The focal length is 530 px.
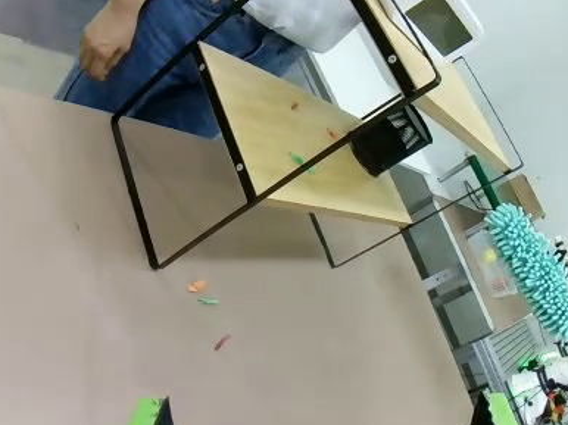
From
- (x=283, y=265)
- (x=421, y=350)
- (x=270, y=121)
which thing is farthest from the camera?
(x=421, y=350)

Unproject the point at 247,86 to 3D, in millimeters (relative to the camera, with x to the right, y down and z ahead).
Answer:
(-41, -145, 599)

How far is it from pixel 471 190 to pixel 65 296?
1993 millimetres

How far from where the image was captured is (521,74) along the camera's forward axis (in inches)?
132.05

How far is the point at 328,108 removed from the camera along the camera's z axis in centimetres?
77.3

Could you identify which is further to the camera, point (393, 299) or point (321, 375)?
point (393, 299)

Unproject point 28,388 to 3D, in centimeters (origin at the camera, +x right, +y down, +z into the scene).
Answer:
(-21.3, 14.3, 39.0)

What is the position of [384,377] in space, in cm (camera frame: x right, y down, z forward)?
(17.0, 27.5, 85.5)

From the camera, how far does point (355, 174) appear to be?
0.74 meters

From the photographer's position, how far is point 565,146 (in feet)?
10.83

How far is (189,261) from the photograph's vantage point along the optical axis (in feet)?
2.06

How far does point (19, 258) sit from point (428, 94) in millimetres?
396

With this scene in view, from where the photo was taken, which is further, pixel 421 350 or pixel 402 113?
pixel 421 350

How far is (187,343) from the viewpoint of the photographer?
22.03 inches

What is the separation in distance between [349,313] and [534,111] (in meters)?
3.21

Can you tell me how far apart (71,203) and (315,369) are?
0.40 m

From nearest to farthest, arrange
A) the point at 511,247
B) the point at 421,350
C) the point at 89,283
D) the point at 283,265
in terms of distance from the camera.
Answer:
the point at 89,283 → the point at 283,265 → the point at 511,247 → the point at 421,350

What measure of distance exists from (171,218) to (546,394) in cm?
187.4

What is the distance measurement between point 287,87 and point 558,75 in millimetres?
3403

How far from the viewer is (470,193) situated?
1.99m

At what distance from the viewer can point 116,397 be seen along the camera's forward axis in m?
0.45

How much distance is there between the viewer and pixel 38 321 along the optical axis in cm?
43.1

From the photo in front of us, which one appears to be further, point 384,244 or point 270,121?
point 384,244
